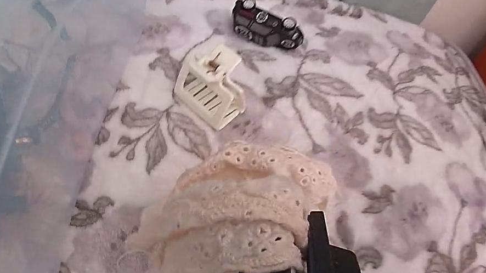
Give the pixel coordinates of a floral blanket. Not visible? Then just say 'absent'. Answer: 404,99
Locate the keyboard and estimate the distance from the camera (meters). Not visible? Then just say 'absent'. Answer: absent
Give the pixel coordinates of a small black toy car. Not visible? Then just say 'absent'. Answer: 267,23
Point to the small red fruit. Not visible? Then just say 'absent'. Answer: absent
